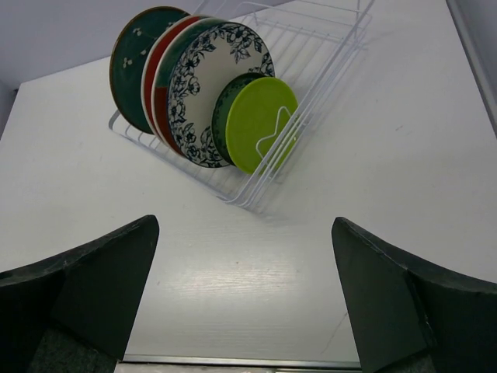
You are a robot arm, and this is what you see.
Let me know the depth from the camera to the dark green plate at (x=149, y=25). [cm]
46.7

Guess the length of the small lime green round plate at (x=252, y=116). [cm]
13.7

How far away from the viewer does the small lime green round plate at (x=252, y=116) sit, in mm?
441

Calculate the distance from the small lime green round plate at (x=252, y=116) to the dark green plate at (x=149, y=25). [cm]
21.9

